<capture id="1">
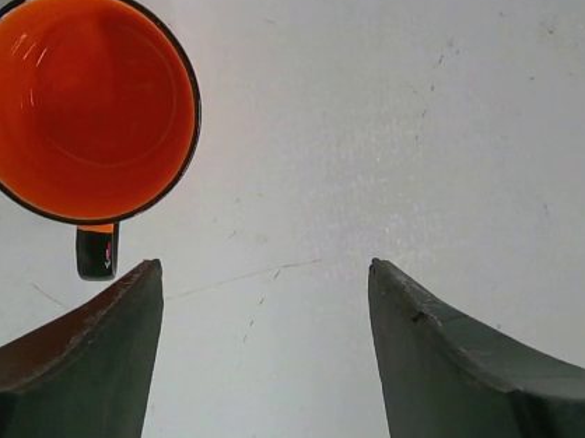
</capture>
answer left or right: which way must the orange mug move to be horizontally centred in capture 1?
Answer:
Right
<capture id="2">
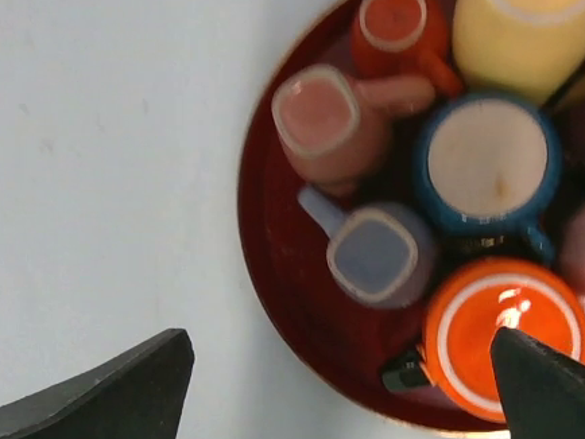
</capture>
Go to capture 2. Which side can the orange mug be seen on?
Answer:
Right
